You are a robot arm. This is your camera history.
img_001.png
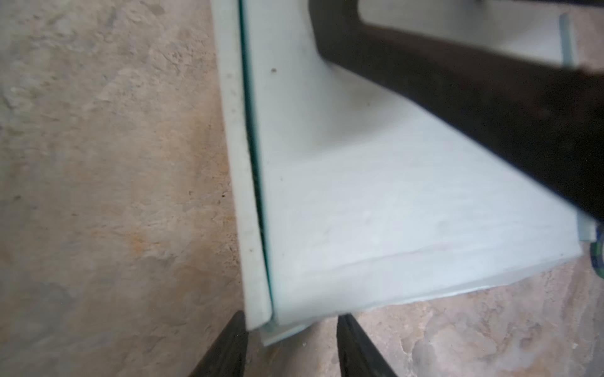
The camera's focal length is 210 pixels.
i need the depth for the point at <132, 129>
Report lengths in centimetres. 8.9 centimeters
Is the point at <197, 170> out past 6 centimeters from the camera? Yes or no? yes
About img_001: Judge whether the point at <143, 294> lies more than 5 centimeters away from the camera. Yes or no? yes
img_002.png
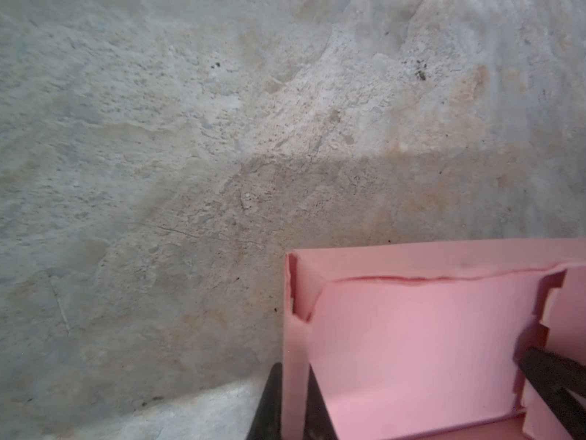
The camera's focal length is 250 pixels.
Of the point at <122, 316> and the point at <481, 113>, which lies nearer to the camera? the point at <122, 316>
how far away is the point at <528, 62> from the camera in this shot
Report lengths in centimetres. 17.2 centimeters
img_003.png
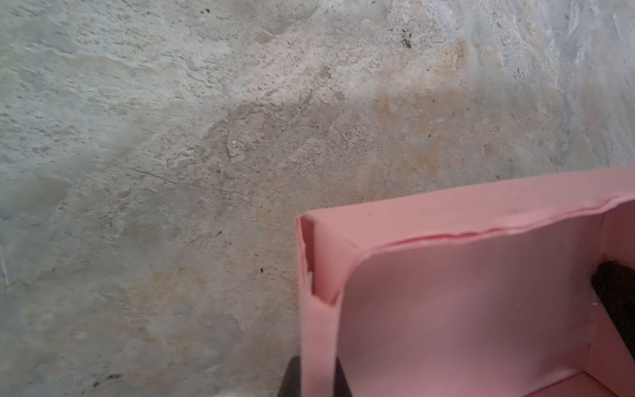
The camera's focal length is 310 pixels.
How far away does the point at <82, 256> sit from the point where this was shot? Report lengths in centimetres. 11.5 centimeters
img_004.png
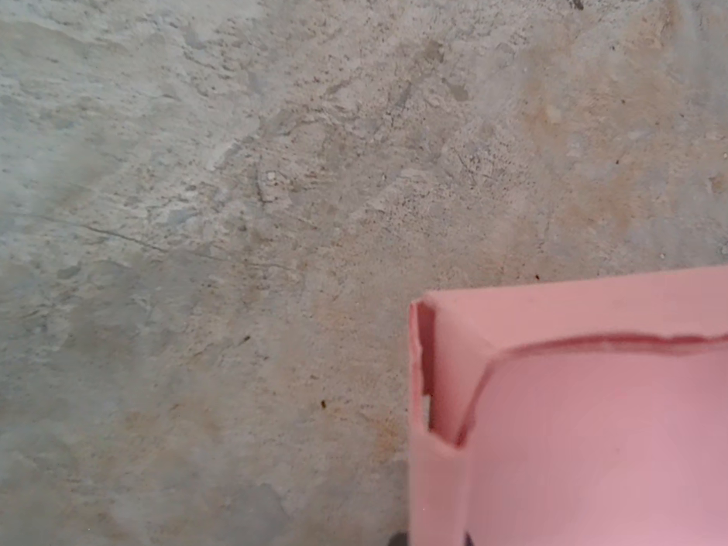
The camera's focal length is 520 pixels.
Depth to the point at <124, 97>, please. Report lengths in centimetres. 12.7 centimeters
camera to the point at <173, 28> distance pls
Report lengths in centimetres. 13.2 centimeters
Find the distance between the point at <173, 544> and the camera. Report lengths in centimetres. 12.2 centimeters
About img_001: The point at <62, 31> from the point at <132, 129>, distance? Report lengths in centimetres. 4.3 centimeters
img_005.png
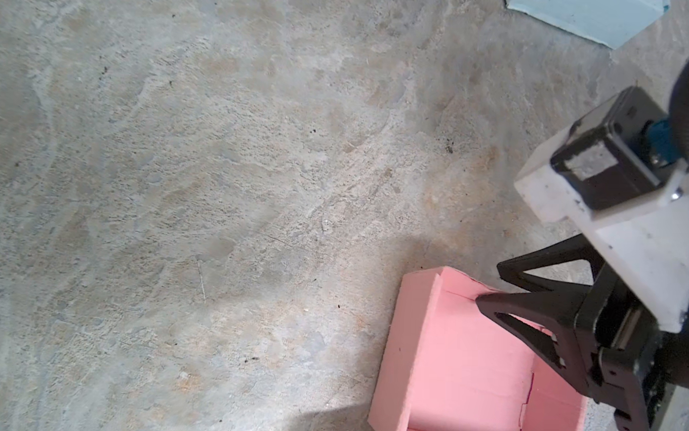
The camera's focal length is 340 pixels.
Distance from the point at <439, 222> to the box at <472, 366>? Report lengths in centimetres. 10.9 centimeters
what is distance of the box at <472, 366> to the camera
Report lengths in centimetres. 26.4 centimeters
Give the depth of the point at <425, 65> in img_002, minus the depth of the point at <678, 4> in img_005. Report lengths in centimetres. -31.0 centimeters
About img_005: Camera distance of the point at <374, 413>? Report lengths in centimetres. 22.1 centimeters
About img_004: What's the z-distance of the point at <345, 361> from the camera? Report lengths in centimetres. 13.6 centimeters
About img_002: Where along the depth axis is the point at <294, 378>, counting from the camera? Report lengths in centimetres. 7.8 centimeters
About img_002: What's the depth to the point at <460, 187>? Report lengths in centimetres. 15.5 centimeters
